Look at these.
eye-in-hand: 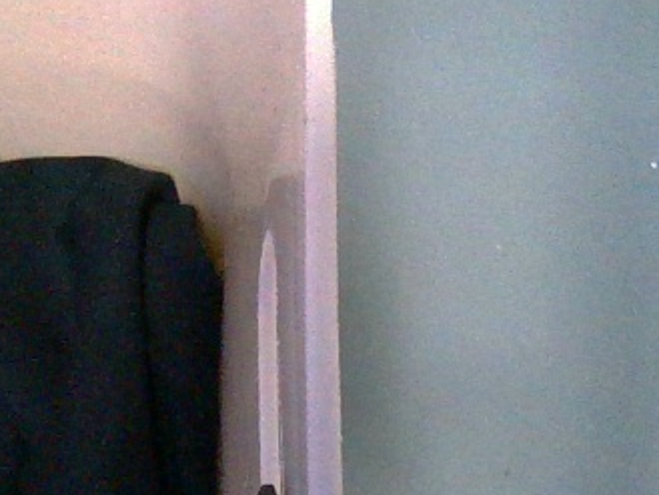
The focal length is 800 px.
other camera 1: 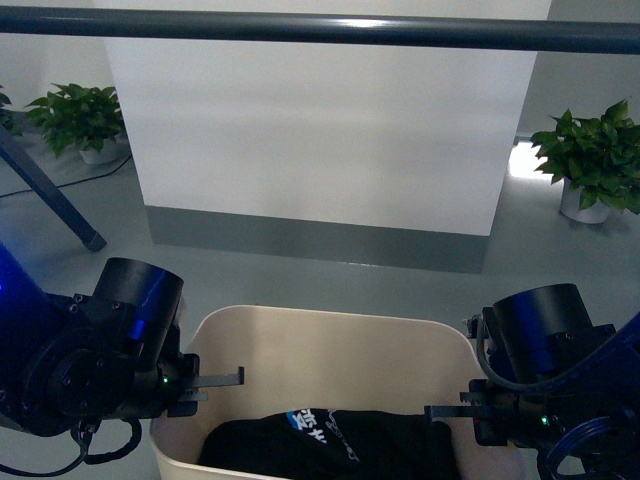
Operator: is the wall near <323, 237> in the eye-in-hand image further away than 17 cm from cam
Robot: no
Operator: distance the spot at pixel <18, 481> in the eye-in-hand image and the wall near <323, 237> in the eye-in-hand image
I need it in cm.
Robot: 16.3
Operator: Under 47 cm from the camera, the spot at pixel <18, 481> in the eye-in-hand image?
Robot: yes
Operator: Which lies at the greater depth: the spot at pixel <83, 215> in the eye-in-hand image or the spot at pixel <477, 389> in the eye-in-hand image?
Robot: spot at pixel <477, 389> in the eye-in-hand image
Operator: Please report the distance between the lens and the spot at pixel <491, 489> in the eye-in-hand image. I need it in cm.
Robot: 32.3
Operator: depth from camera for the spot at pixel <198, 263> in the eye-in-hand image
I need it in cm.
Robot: 22.3
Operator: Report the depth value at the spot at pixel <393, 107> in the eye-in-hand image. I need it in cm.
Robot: 35.6
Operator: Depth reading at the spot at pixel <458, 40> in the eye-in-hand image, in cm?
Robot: 36.7
